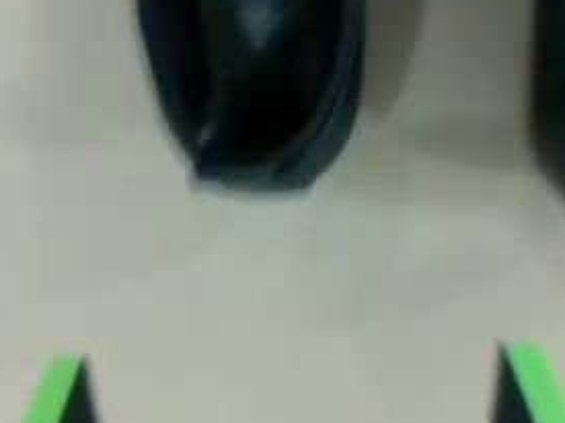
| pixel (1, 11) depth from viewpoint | 12.2 inches |
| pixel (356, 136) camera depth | 11.9 inches |
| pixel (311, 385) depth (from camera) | 13.4 inches |
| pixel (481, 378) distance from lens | 12.8 inches |
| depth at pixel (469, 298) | 12.4 inches |
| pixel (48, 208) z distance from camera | 13.1 inches |
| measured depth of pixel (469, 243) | 12.1 inches |
